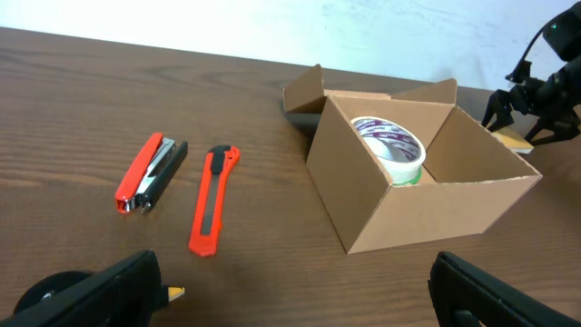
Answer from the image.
What is the Euclidean distance from the gripper fingertips to the roll? In mm, please. Reply in plain English.
It's 284 millimeters.
Along the line the hand is pointing, how far ahead of the fingertips does the orange-red box cutter at [222, 155] lie? In mm, please. Reply in plain English.
239 millimeters forward.
To get my fingers lined up with the orange-red box cutter at [222, 155], which way and how far do I move sideways? In mm, please. Reply in plain English.
Approximately 81 millimeters to the left.
